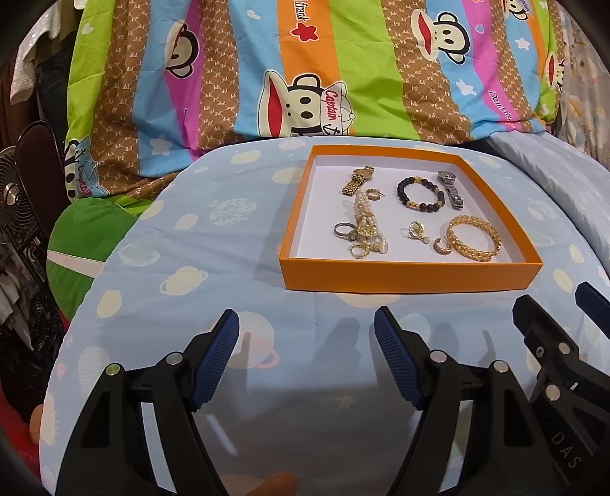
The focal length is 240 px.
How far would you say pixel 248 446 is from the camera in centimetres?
8.9

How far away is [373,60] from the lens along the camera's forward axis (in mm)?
401

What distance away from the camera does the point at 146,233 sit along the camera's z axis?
9.18 inches

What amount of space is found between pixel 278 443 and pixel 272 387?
3.4 centimetres

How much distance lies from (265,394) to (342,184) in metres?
0.226

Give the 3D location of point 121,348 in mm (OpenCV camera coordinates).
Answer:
(-143, 79, 130)

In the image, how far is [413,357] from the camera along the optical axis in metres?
0.072

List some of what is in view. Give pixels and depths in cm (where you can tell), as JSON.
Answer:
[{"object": "green cushion", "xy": [88, 244]}, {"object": "black bead bracelet", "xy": [421, 197]}, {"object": "bright striped cartoon quilt", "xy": [305, 69], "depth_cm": 41.4}, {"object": "orange tray", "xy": [410, 275], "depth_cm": 14.0}, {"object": "small fan", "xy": [15, 198]}, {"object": "gold bangle", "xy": [473, 237]}]

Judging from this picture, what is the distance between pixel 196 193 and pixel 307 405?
0.281 m

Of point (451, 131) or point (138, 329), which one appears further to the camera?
point (451, 131)

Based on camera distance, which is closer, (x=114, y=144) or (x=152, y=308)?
(x=152, y=308)

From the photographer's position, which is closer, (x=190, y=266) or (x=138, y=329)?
(x=138, y=329)

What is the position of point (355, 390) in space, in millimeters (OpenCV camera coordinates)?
(28, 78, 109)

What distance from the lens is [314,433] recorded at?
0.094 metres

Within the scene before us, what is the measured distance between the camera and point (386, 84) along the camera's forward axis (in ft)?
1.363

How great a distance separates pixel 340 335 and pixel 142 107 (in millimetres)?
581

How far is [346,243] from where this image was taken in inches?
7.54

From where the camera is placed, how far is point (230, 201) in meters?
0.259
